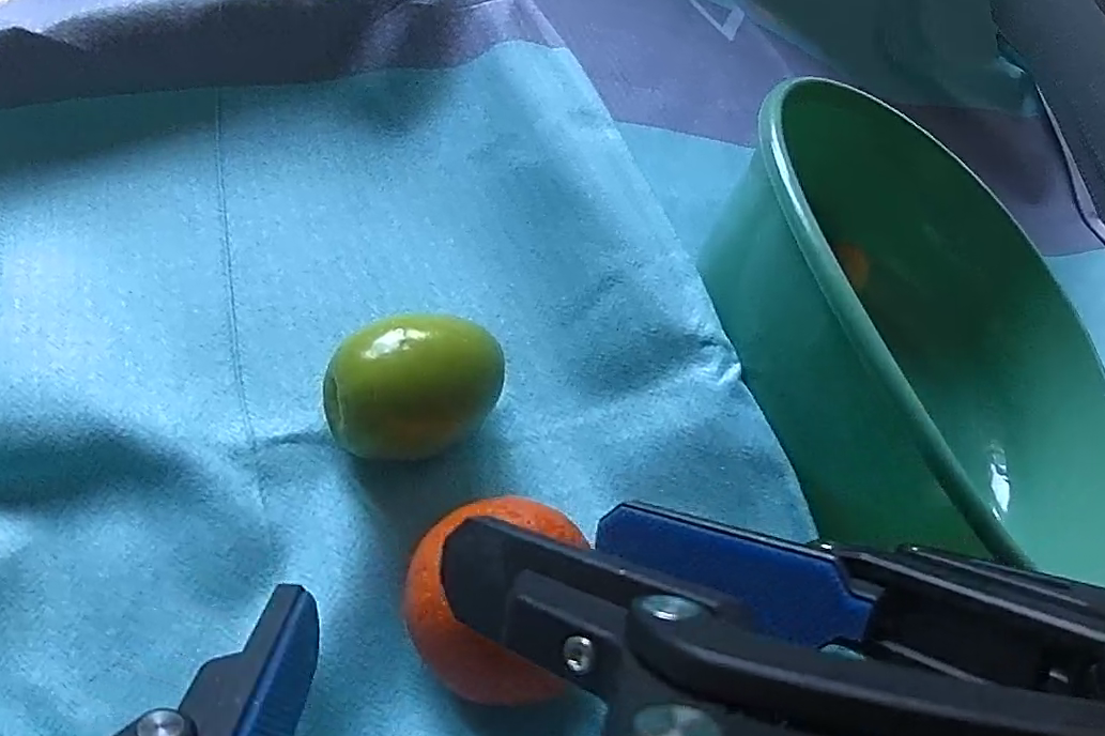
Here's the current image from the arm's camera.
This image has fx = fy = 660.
the green fruit near (411,386) width:
41 millimeters.
3D distance between the orange fruit near (471,665) and the bowl near (929,381):
251 millimeters.
